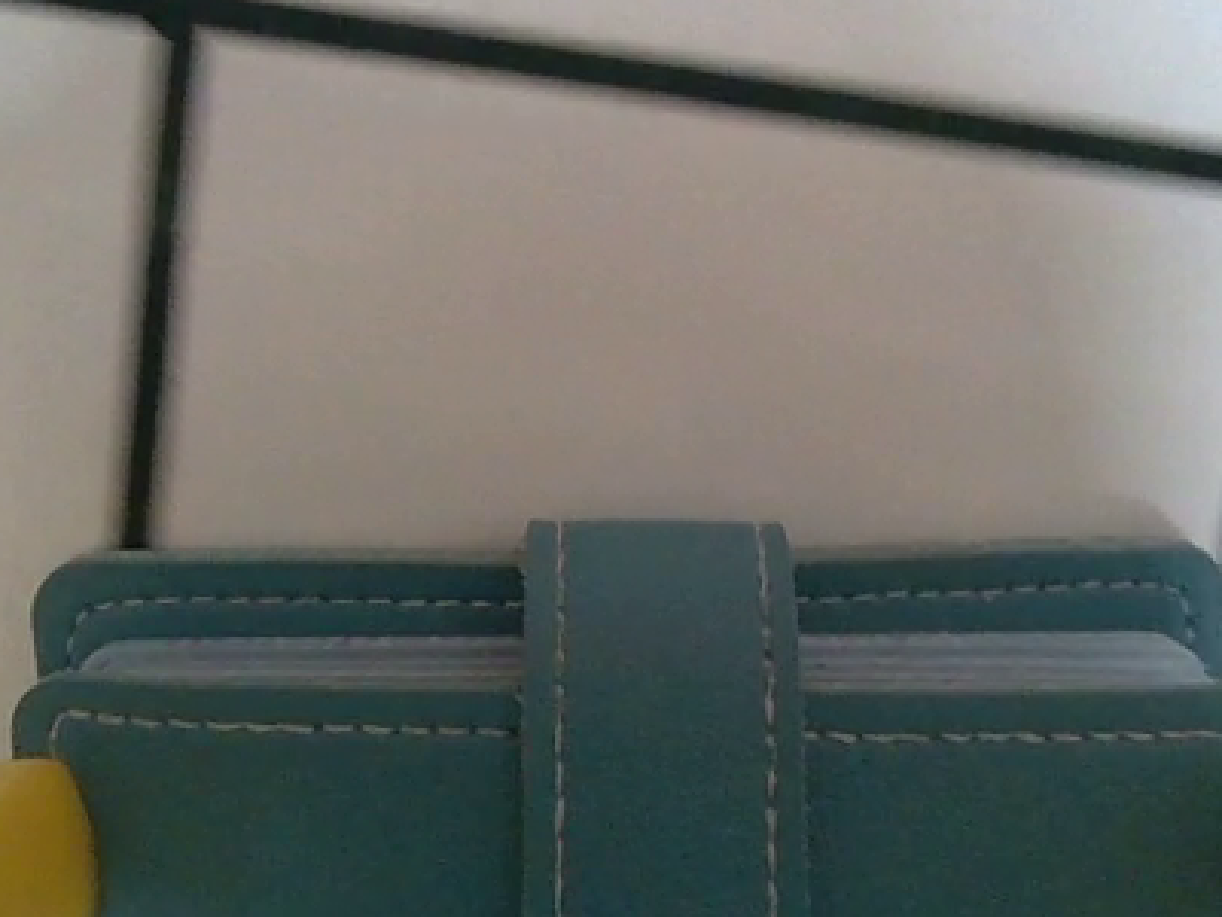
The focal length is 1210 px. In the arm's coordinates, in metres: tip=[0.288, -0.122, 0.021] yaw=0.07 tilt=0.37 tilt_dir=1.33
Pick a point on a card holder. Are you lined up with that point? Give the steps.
Card holder: at (656, 872)
Going straight down, the gripper lands at: (667, 826)
Error right in the image ≈ -0.002 m
Error up in the image ≈ 0.004 m
Image right, in the arm's axes = (cos(yaw), sin(yaw)) = (cos(0.07), sin(0.07)) = (0.998, 0.070)
Image up, in the arm's axes = (-sin(yaw), cos(yaw)) = (-0.070, 0.998)
Move = error right * image right + error up * image up = -0.002 * (0.998, 0.070) + 0.004 * (-0.070, 0.998) = (-0.002, 0.004) m
Target = tip + move = (0.288, -0.122) + (-0.002, 0.004) = (0.286, -0.118) m
Distance to move = sqrt((-0.002)^2 + 0.004^2) = 0.004 m
Lined up (within 0.02 m)? 0.004 < 0.02, so yes
